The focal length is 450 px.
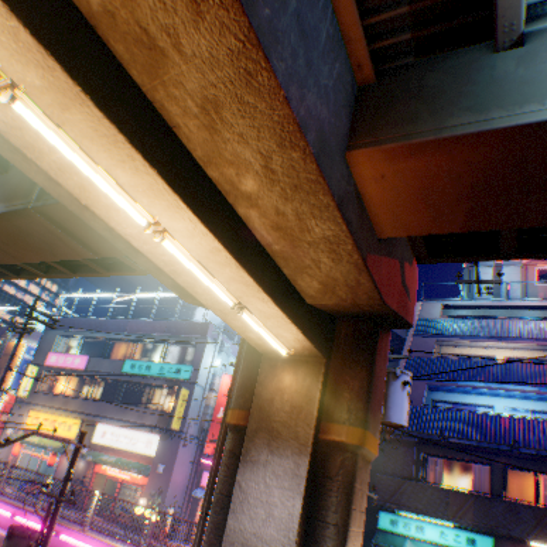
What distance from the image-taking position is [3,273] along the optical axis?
18.6 metres

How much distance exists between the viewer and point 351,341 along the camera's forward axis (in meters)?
10.1

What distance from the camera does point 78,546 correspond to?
13.1 m

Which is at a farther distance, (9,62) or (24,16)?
(9,62)

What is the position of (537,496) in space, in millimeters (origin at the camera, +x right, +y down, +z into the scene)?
(10558, 9104, 18847)

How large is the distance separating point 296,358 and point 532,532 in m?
13.6

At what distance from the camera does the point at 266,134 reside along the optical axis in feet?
16.8

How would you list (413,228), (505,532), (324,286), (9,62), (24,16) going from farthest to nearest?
(505,532) > (324,286) > (413,228) > (9,62) > (24,16)

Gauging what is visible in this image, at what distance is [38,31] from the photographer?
3735 millimetres

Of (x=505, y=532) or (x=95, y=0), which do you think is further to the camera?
(x=505, y=532)

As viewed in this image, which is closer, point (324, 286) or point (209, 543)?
point (324, 286)

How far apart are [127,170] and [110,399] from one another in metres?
28.5

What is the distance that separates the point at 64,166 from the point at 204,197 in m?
1.72

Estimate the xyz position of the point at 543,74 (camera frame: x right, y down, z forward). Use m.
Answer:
(3.07, -2.26, 5.77)

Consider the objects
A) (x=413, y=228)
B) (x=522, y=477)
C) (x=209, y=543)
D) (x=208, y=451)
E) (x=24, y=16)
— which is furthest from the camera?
(x=208, y=451)

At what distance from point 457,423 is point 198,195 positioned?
61.0ft

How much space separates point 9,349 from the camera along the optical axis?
3998 centimetres

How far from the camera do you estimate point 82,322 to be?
33.9m

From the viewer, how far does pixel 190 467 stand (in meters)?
26.1

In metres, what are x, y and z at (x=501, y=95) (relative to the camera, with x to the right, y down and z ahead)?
(2.65, -2.08, 5.87)

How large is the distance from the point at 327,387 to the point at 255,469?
231 centimetres

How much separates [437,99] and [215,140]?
297 cm

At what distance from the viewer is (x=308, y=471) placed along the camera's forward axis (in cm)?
884
